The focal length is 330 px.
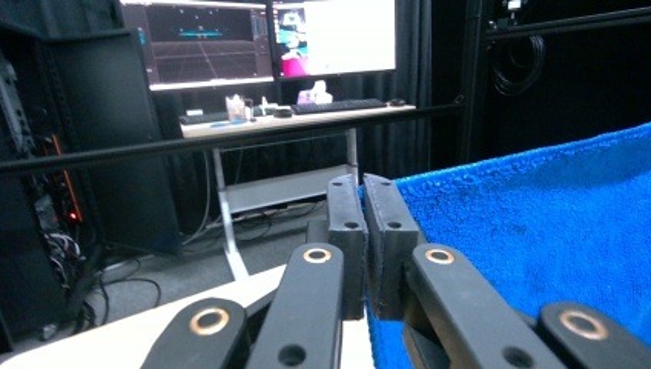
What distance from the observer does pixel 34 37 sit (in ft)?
4.574

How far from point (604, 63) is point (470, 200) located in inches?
52.85

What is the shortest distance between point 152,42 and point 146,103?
25.2cm

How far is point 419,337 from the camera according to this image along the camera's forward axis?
7.1 centimetres

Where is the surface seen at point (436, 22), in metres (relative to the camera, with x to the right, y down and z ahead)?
(0.447, -0.656, 1.338)

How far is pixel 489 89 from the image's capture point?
146.7cm

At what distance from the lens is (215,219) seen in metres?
2.043

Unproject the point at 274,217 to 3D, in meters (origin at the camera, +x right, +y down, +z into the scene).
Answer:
(-0.345, 0.215, 2.216)

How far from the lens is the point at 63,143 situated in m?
1.577

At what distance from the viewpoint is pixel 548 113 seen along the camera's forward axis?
1292mm

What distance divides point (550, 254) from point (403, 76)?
2468mm

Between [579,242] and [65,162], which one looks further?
[65,162]

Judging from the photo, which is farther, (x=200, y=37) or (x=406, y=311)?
(x=200, y=37)

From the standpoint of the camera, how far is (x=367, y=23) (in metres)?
1.645

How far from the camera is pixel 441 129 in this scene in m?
1.525

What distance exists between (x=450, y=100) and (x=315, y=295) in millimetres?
1579

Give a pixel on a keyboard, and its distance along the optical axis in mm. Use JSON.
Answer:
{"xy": [338, 105], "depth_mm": 1544}

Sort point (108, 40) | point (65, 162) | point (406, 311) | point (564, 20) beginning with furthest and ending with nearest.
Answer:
point (108, 40) > point (564, 20) > point (65, 162) > point (406, 311)
